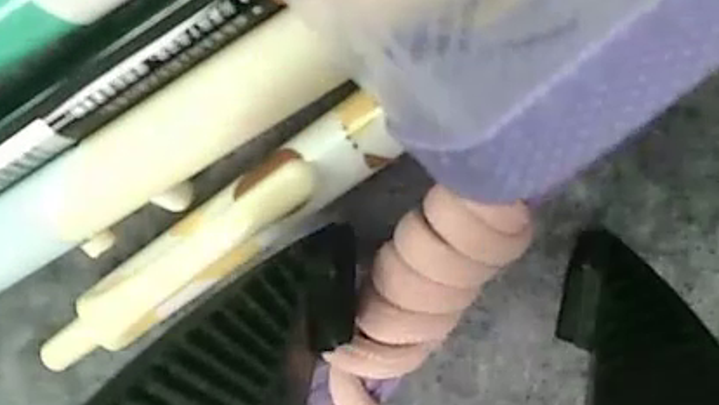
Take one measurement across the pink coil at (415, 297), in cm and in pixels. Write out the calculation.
Real size ≈ 1.5 cm
Opposite edges: (375, 263), (451, 328)
Size in pixels = sqrt((451 - 375)^2 + (328 - 263)^2) = 100 px
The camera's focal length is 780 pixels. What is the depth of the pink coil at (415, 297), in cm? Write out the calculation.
Distance from the camera = focal length * real size / size in pixels = 780 * 1.5 / 100 = 11.7 cm
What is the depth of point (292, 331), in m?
0.10
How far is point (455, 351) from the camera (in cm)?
12.7
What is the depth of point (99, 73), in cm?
10.1
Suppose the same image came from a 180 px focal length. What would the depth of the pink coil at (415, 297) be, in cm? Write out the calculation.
Distance from the camera = focal length * real size / size in pixels = 180 * 1.5 / 100 = 2.7 cm
